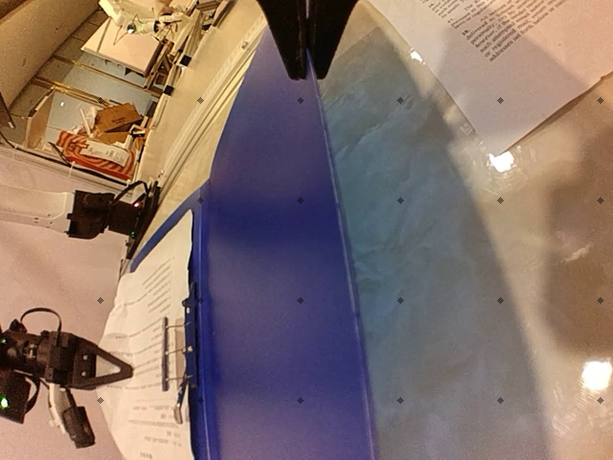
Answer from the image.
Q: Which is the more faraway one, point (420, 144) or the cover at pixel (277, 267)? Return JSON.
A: {"value": "cover at pixel (277, 267)"}
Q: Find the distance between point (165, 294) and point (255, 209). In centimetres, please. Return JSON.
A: {"value_cm": 17.7}
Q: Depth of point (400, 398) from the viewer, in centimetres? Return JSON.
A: {"value_cm": 11.5}
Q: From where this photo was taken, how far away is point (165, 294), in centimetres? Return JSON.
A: {"value_cm": 33.9}
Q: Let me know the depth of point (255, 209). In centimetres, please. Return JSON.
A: {"value_cm": 24.1}
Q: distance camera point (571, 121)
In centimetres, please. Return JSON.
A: {"value_cm": 8.7}
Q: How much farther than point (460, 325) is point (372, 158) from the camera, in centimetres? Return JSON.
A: {"value_cm": 5.6}
